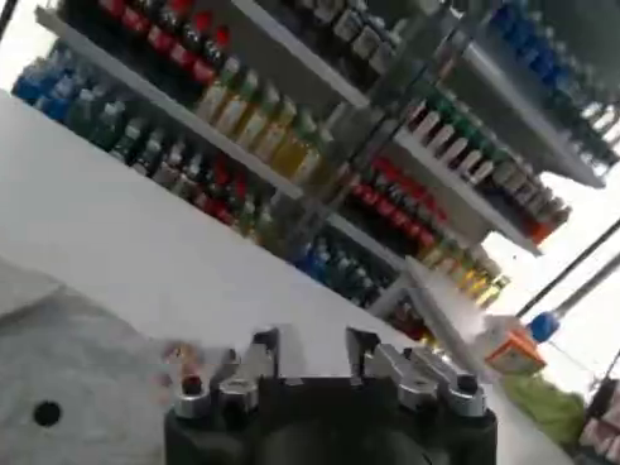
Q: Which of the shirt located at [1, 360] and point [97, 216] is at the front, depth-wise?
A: the shirt located at [1, 360]
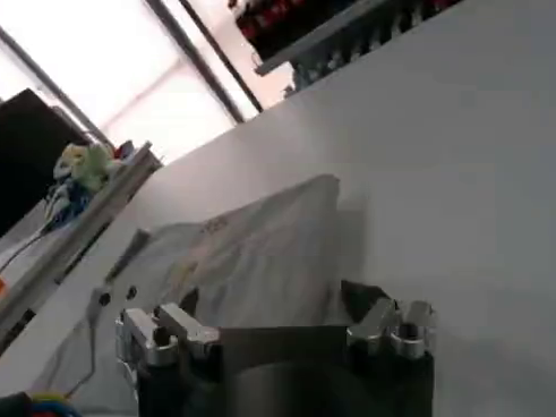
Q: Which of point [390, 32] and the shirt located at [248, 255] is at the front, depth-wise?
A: the shirt located at [248, 255]
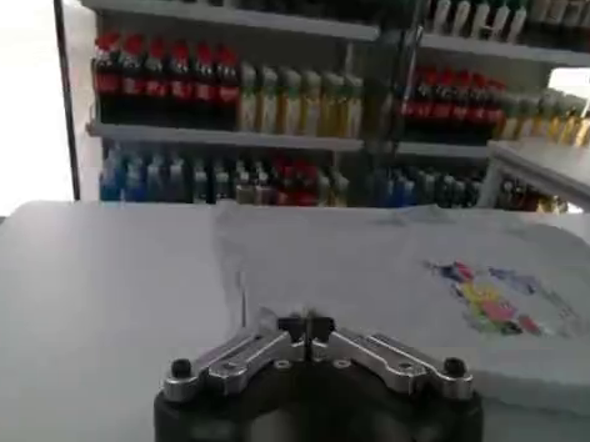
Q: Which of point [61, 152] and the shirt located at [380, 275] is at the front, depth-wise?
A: the shirt located at [380, 275]
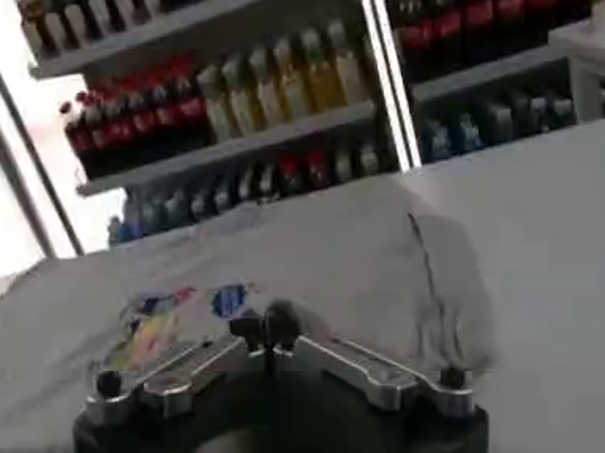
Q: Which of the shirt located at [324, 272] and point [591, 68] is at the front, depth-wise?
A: the shirt located at [324, 272]
